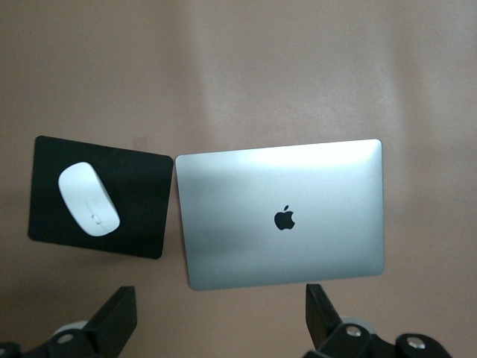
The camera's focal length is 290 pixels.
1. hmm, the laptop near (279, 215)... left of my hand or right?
right
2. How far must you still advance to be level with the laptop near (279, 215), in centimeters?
27.2 centimeters
